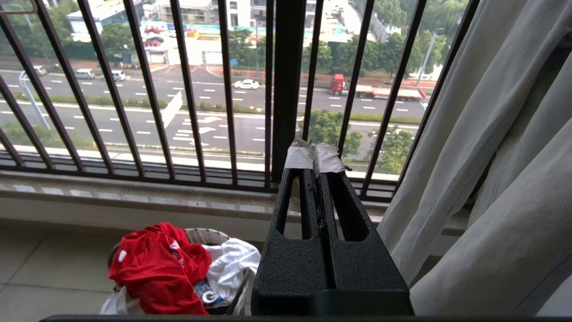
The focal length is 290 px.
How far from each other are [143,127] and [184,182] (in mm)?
259

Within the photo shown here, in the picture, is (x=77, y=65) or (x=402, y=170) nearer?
(x=77, y=65)

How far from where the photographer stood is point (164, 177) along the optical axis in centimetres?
114.5

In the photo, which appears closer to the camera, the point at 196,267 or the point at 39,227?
the point at 196,267

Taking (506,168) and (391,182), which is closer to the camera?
(506,168)

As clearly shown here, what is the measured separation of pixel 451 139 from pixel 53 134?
133.4 centimetres

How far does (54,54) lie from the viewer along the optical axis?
34.85 inches

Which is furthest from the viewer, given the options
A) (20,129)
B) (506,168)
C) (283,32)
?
(20,129)

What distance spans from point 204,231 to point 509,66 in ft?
2.95

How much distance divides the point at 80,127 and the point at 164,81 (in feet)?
1.41

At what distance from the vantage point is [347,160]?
3.603 ft

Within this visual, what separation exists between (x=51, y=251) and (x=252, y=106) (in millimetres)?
1100

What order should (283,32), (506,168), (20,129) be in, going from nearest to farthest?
(506,168) → (283,32) → (20,129)

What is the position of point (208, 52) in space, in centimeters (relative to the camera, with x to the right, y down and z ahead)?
(-23.2, -32.3, 85.5)

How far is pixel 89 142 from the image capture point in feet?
3.69

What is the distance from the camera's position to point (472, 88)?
0.45 m

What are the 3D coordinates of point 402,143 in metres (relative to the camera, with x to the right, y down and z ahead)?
(0.421, -0.066, 1.045)

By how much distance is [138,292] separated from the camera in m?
0.75

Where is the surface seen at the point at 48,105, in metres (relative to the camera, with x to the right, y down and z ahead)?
(-0.817, -0.194, 0.983)

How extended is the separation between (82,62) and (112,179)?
0.47 m

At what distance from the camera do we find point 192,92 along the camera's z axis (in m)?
0.93

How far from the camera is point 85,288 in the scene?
1.14m

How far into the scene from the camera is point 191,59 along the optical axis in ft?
2.85
